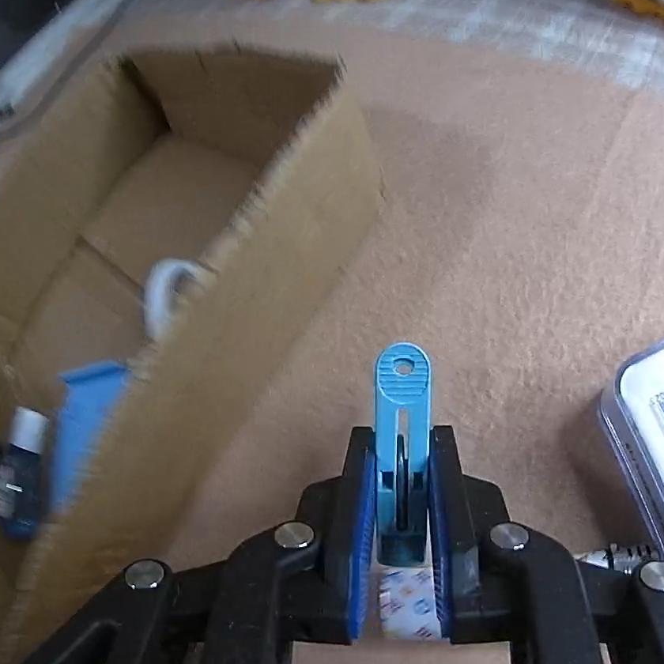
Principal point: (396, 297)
### Assuming the axes x right, y up, z backward, what is the location of the teal clip in centimetres relative to the camera?
(0.1, -1.5, -11.6)

